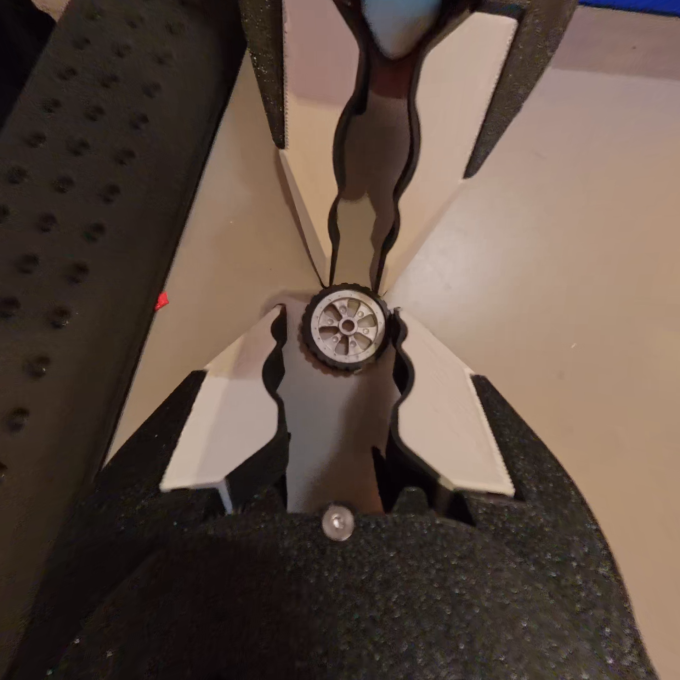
distance from camera to point (604, 174) (cm): 18.0
distance from camera to point (510, 274) (cm): 16.4
distance from camera to point (8, 532) (cm): 11.2
